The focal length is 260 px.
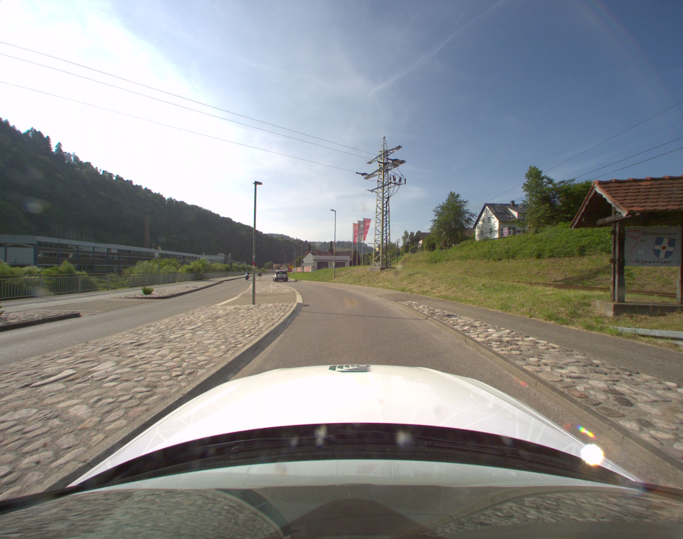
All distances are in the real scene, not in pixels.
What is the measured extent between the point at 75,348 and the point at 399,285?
15.2 m

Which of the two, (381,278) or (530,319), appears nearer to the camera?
(530,319)

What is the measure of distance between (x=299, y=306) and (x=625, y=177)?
32.6 feet

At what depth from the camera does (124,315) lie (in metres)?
8.94

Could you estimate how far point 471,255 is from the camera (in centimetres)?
4144

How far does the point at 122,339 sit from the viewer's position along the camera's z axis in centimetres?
498

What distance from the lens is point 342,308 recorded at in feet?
31.8

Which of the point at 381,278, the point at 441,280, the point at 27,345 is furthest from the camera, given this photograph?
the point at 381,278

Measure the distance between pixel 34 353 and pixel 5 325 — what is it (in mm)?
4575

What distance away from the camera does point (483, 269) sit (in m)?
33.9

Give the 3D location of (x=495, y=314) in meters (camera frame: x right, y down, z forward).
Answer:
(4.37, 1.35, 7.48)

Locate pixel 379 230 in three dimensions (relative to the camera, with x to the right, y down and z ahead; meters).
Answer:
(3.36, -3.80, 26.19)

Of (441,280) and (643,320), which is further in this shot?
(441,280)

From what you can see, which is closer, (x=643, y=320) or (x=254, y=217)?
(x=643, y=320)

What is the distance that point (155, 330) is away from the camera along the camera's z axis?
5.77m

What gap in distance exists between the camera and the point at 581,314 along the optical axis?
625 centimetres

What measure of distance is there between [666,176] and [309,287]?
60.5 feet

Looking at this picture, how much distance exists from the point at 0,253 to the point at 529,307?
10653cm

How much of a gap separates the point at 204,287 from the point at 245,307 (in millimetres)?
18134

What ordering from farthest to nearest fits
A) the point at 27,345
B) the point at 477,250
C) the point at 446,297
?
the point at 477,250, the point at 446,297, the point at 27,345

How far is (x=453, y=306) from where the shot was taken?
30.1 ft

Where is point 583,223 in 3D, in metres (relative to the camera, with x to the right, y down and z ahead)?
(6.56, -1.20, 7.06)

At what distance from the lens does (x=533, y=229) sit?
34106 mm
